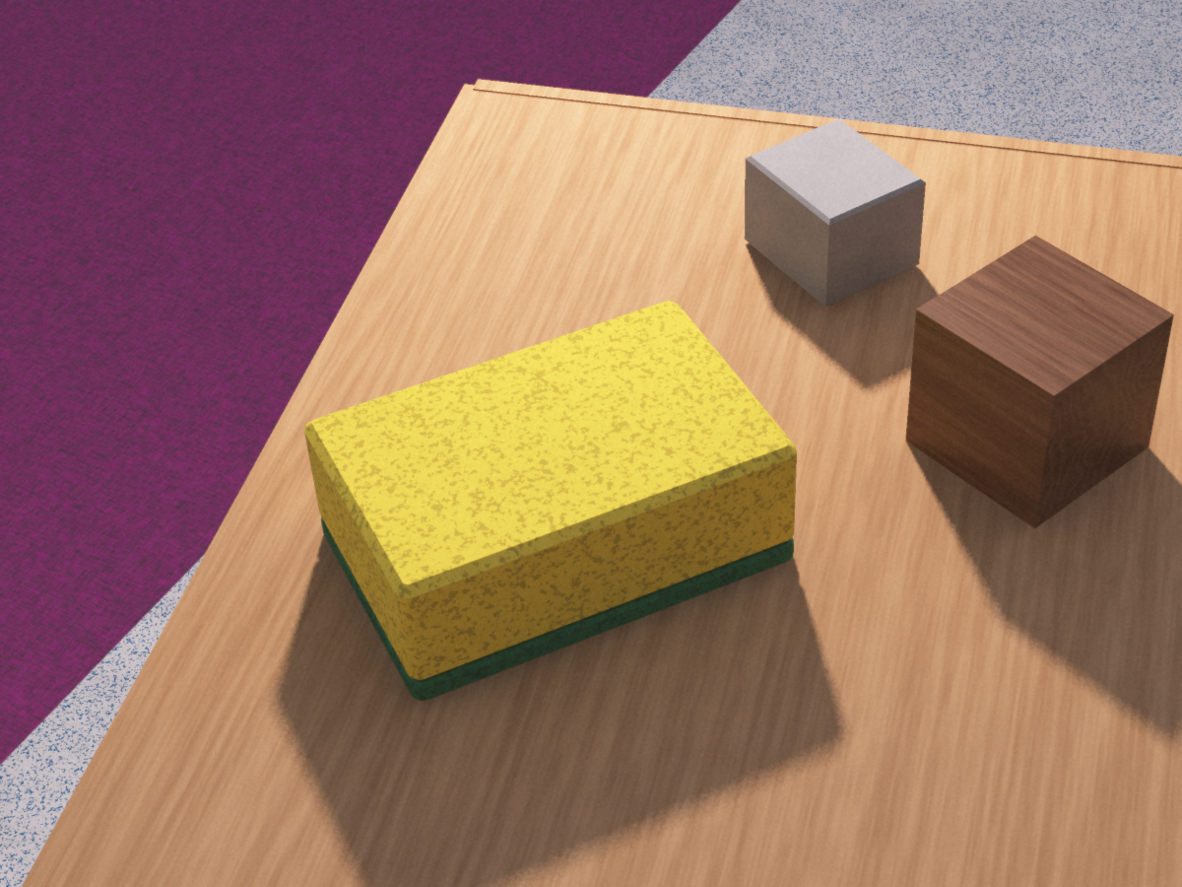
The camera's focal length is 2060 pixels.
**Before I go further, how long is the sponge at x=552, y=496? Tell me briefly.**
Probably 10.3 centimeters.

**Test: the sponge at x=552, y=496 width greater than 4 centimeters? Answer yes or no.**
yes

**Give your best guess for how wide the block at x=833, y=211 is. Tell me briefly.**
About 4.9 centimeters.

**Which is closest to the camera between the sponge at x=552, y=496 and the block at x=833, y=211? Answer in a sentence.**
The sponge is nearer.

